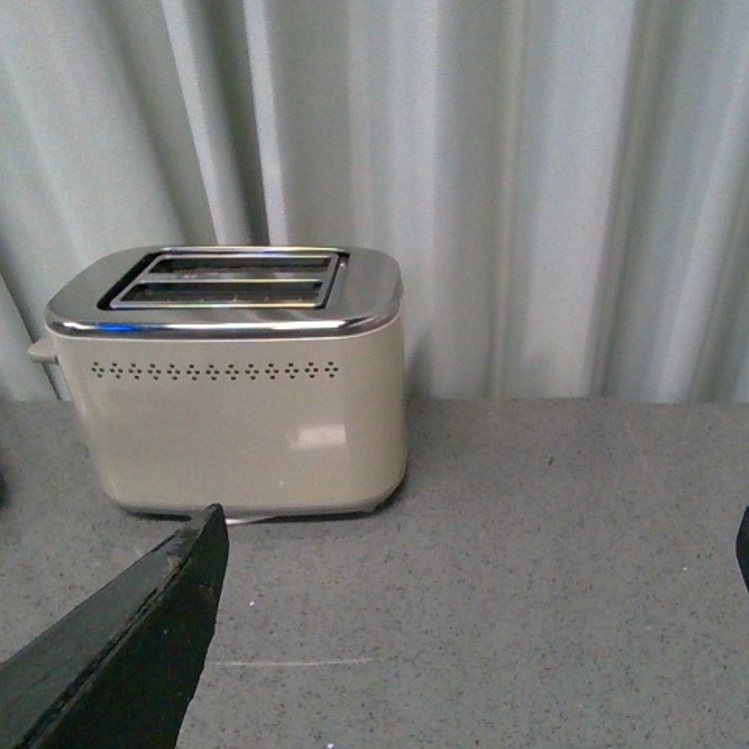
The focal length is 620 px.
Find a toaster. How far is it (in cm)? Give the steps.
Pixel: (236, 373)
Endpoints: (67, 383), (403, 383)
Span in the image = 403 - 67 = 336 px
Physical span ≈ 23.9 cm
Distance from the camera = focal length × physical span / span in the image = 620 × 23.9 / 336 = 44.1 cm
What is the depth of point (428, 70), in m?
0.508
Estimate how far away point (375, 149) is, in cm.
58.1
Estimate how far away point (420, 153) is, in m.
0.555
